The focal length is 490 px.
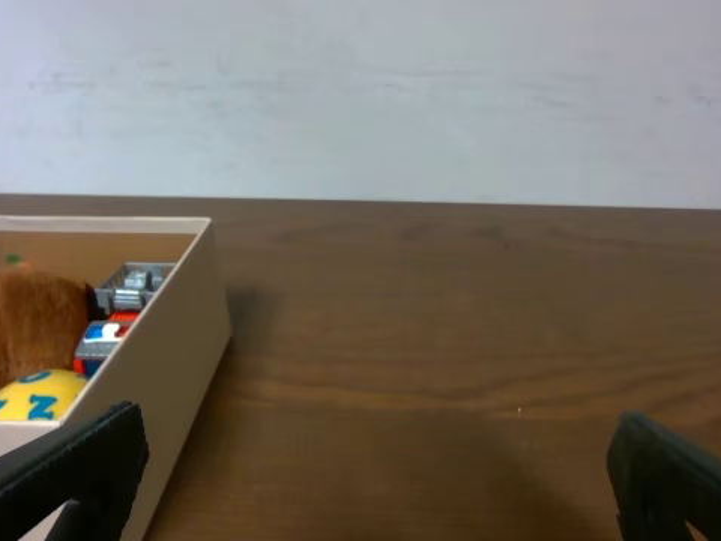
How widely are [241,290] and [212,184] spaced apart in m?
0.230

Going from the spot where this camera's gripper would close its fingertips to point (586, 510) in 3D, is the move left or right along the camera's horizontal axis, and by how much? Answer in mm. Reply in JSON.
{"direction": "right", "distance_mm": 119}

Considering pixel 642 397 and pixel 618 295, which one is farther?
pixel 618 295

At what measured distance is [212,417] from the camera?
1.044 ft

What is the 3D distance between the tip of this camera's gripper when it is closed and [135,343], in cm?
17.2

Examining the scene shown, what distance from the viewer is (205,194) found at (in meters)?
0.627

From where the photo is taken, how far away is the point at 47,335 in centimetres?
28.1

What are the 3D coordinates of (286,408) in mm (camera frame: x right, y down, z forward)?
(-49, 91, 323)

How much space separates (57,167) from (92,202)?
0.068 metres

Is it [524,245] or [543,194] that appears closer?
[524,245]

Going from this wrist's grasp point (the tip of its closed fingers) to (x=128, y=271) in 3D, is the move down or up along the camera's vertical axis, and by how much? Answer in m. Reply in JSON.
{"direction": "up", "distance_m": 0.034}

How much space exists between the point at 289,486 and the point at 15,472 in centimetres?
22.5

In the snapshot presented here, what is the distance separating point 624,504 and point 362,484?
20.7 cm

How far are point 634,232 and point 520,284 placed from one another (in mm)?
184

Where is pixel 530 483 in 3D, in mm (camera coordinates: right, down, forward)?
(96, 120, 272)

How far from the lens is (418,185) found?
1.944 ft

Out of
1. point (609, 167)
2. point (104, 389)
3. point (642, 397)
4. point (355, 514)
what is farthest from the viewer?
point (609, 167)

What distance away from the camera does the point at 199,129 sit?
584 mm

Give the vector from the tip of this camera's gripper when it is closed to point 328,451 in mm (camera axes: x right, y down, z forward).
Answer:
(-21, 74, 198)

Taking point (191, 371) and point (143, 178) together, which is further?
point (143, 178)

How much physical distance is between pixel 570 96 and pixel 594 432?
37.5 centimetres

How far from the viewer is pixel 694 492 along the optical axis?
68 millimetres

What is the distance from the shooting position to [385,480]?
0.905 feet

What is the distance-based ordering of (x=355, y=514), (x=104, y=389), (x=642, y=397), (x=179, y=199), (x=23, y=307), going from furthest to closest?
(x=179, y=199), (x=642, y=397), (x=23, y=307), (x=355, y=514), (x=104, y=389)

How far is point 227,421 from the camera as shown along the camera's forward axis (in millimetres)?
314

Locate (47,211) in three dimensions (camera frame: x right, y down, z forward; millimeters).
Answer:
(-384, -73, 600)

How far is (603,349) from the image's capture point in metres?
0.366
